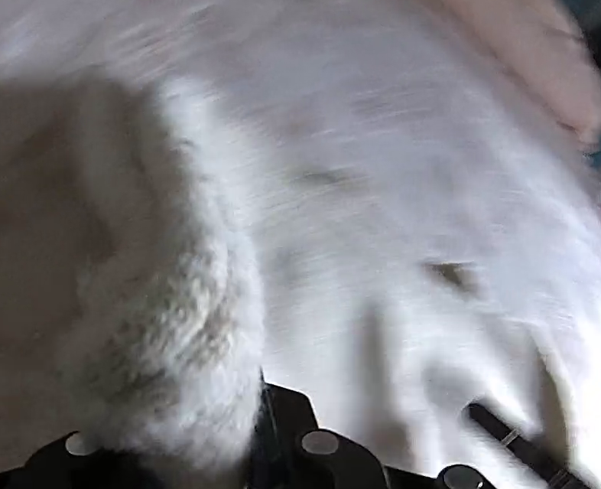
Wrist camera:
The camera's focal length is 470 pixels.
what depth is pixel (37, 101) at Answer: 22.2 centimetres from the camera.
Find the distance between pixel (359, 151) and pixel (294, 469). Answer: The distance is about 36.3 centimetres.
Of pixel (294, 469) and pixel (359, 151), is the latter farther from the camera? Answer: yes
